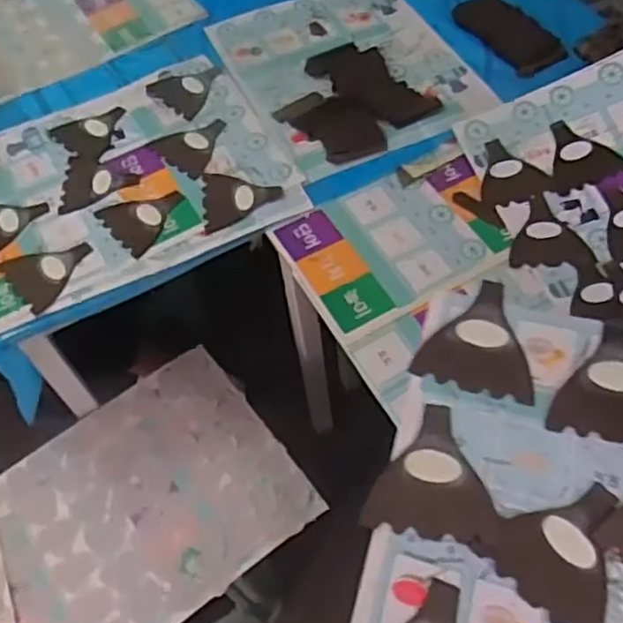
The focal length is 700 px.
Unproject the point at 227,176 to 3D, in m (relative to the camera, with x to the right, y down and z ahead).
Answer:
(-0.130, -0.209, 1.082)

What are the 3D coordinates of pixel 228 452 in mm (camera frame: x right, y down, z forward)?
(-133, 228, 1147)

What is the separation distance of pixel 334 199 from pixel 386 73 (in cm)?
27.4

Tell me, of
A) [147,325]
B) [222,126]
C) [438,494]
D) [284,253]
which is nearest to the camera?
[438,494]

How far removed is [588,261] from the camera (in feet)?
3.053

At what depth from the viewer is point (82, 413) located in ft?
3.971

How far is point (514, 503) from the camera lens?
0.618 meters

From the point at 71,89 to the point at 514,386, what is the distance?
3.066 feet

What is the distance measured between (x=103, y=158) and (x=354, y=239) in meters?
0.437

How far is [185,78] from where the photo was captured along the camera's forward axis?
47.31 inches

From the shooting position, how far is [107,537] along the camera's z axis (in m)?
1.105

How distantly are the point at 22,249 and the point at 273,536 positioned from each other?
57.4cm

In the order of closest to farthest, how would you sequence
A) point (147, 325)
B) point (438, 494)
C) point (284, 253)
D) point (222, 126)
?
1. point (438, 494)
2. point (284, 253)
3. point (222, 126)
4. point (147, 325)

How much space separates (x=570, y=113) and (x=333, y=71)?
39.6cm

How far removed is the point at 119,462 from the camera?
3.809 ft

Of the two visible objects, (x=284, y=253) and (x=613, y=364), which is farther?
(x=284, y=253)

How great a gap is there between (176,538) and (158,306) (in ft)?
1.924

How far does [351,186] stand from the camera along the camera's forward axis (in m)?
1.053

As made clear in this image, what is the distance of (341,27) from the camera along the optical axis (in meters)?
1.230

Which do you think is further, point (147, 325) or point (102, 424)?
point (147, 325)

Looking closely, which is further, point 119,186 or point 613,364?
point 119,186

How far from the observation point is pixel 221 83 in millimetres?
1189

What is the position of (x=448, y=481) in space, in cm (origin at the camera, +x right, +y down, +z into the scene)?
(12.3, 15.2, 63.0)
